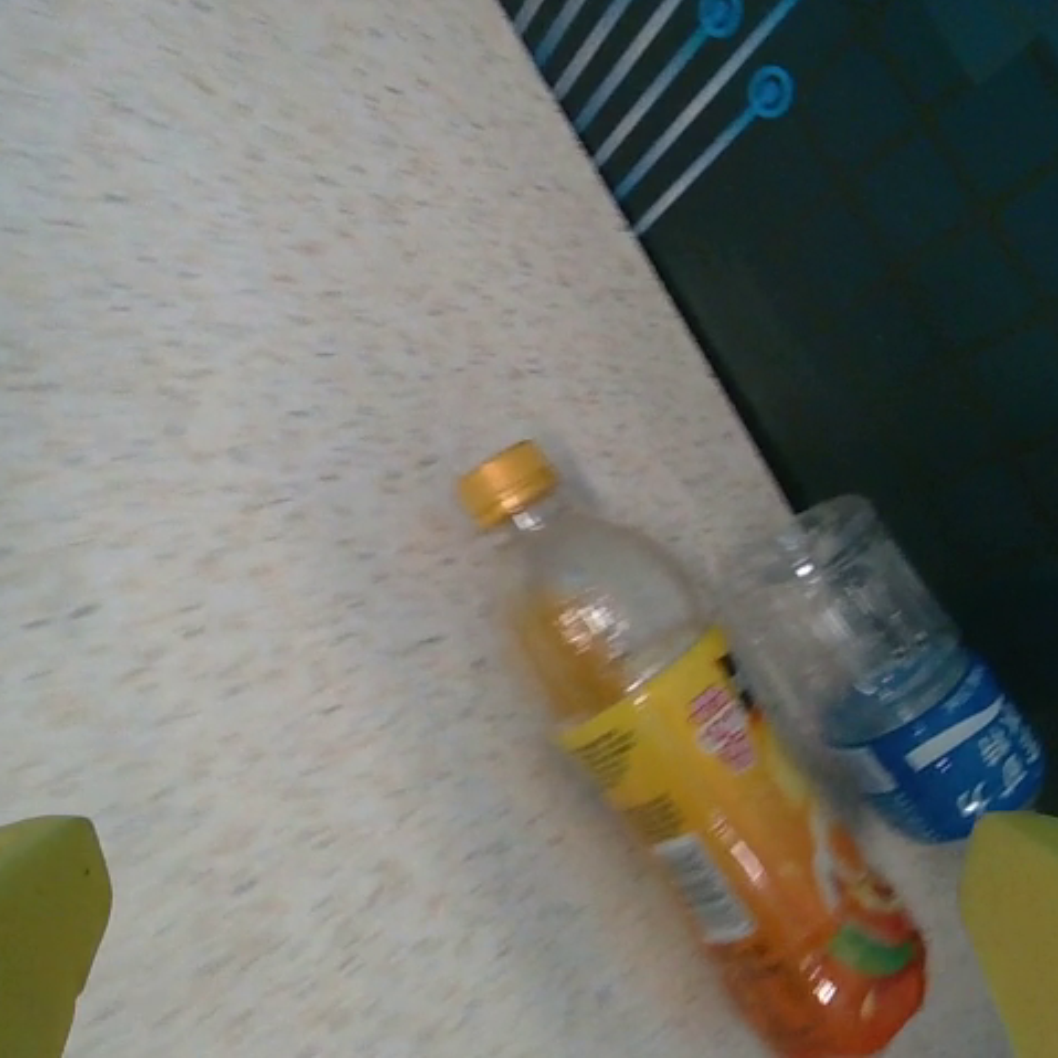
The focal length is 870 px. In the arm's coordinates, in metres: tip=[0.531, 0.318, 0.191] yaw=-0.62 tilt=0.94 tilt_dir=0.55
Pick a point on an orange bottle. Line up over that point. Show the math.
Orange bottle: at (692, 796)
Going straight down, the gripper lands at: (235, 876)
Offset right in the picture ≈ 0.114 m
Offset up in the picture ≈ 0.021 m
Picture right, in the arm's axes = (cos(yaw), sin(yaw)) = (cos(-0.62), sin(-0.62)) = (0.814, -0.581)
Picture up, in the arm's axes = (-sin(yaw), cos(yaw)) = (0.581, 0.814)
Move = offset right × picture right + offset up × picture up = 0.114 × (0.814, -0.581) + 0.021 × (0.581, 0.814) = (0.105, -0.049) m
Goal = tip + move = (0.531, 0.318) + (0.105, -0.049) = (0.636, 0.269) m
Length of the move = √(0.105² + (-0.049)²) = 0.116 m
Already lined up (within 0.02 m)? 0.116 ≥ 0.02, so no
